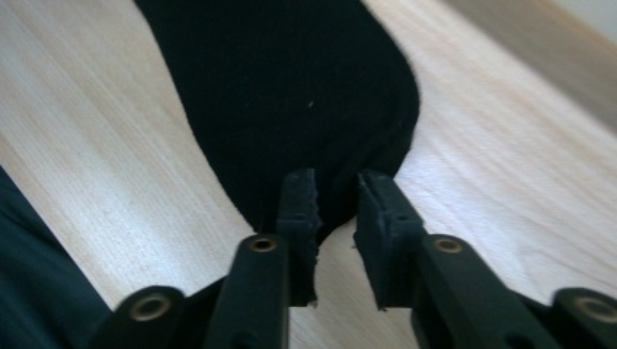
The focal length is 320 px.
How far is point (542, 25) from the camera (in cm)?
12.3
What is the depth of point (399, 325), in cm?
11.6
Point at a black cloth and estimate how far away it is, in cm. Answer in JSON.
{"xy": [291, 76], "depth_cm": 11.8}
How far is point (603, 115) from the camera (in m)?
0.116
